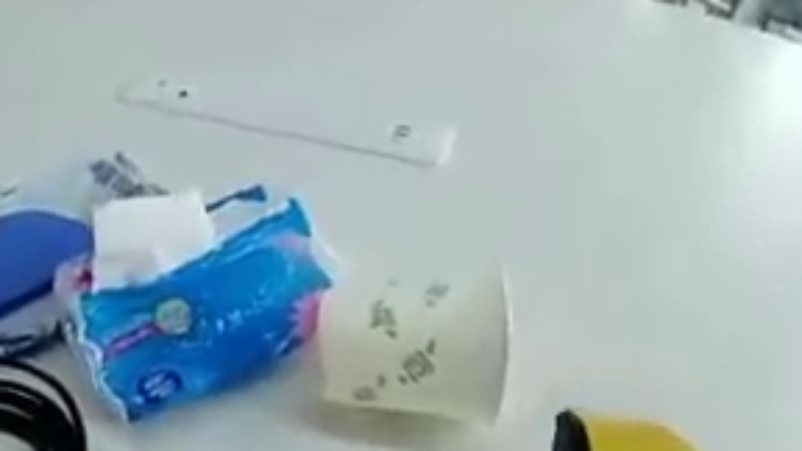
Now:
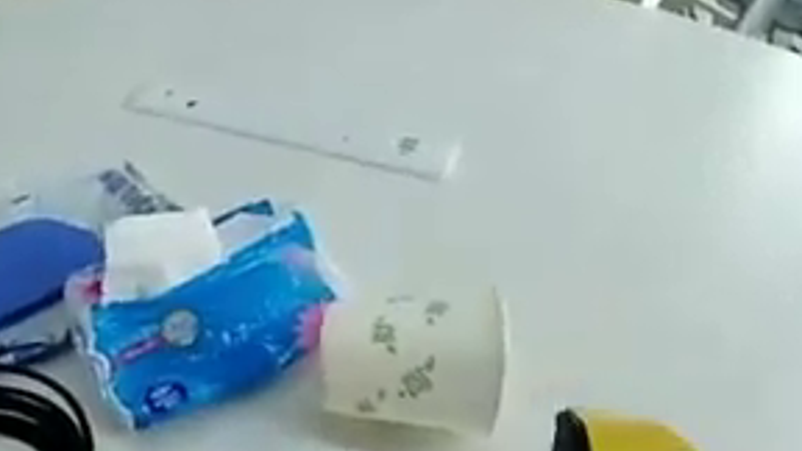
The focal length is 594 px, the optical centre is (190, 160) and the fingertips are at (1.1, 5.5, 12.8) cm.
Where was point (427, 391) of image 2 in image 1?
[429, 375]
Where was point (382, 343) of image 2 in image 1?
[382, 328]
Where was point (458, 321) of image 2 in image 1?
[459, 303]
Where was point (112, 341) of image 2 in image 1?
[104, 329]
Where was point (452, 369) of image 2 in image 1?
[453, 353]
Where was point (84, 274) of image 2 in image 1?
[74, 263]
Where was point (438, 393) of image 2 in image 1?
[440, 377]
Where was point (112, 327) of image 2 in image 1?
[103, 315]
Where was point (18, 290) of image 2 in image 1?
[7, 282]
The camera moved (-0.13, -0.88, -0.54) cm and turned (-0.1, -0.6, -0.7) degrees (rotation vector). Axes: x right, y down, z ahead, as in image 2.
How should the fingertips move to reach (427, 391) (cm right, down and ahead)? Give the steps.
Match in image 1: (429, 375)
Lens distortion: too large to triangulate
Estimated depth ≈ 23.1 cm
Right of the camera ≈ 10.4 cm
Down from the camera ≈ 10.1 cm
Offset = (right, down, depth) − fingertips = (10.4, 10.1, 23.1) − (1.1, 5.5, 12.8) = (9.3, 4.6, 10.3) cm
Between the fingers? no
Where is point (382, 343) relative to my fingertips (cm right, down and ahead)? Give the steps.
Match in image 1: (382, 328)
Lens distortion: too large to triangulate
Estimated depth ≈ 24.4 cm
Right of the camera ≈ 8.5 cm
Down from the camera ≈ 8.1 cm
Offset = (right, down, depth) − fingertips = (8.5, 8.1, 24.4) − (1.1, 5.5, 12.8) = (7.4, 2.6, 11.6) cm
Between the fingers? no
